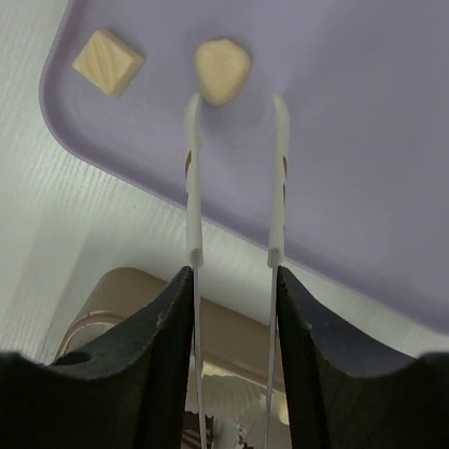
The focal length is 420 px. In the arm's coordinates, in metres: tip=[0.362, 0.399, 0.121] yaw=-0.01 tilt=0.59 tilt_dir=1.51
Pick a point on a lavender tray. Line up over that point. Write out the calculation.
Lavender tray: at (429, 72)
Going straight down, the gripper lands at: (229, 201)
Offset right in the image ≈ 0.111 m
Offset up in the image ≈ 0.072 m
Image right, in the arm's axes = (cos(yaw), sin(yaw)) = (cos(-0.01), sin(-0.01)) = (1.000, -0.010)
Image up, in the arm's axes = (-sin(yaw), cos(yaw)) = (0.010, 1.000)
Move = offset right × image right + offset up × image up = 0.111 × (1.000, -0.010) + 0.072 × (0.010, 1.000) = (0.112, 0.071) m
New position = tip + move = (0.362, 0.399) + (0.112, 0.071) = (0.474, 0.470) m
Distance to move = √(0.112² + 0.071²) = 0.133 m
Lined up before the move (within 0.02 m)? 0.133 ≥ 0.02, so no
